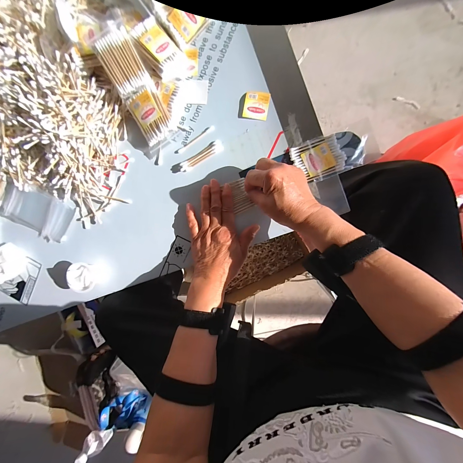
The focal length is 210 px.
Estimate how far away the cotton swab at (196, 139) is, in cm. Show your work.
Edges: (175, 153), (213, 126)
Real span ≈ 8.1 cm
Span in pixels = sqrt((213 - 175)^2 + (153 - 126)^2) = 47 px
Depth = focal length * real span / span in pixels = 210 * 8.1 / 47 = 36.2 cm
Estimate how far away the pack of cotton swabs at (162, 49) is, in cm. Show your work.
Edges: (138, 23), (183, 78)
Real span ≈ 11.5 cm
Span in pixels = sqrt((183 - 138)^2 + (78 - 23)^2) = 71 px
Depth = focal length * real span / span in pixels = 210 * 11.5 / 71 = 34.0 cm
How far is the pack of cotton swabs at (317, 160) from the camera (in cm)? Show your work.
Edges: (293, 165), (340, 149)
Real span ≈ 8.1 cm
Span in pixels = sqrt((340 - 293)^2 + (165 - 149)^2) = 50 px
Depth = focal length * real span / span in pixels = 210 * 8.1 / 50 = 34.0 cm
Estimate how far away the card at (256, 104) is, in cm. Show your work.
Edges: (259, 91), (254, 120)
Real span ≈ 4.8 cm
Span in pixels = sqrt((259 - 254)^2 + (120 - 91)^2) = 29 px
Depth = focal length * real span / span in pixels = 210 * 4.8 / 29 = 34.8 cm
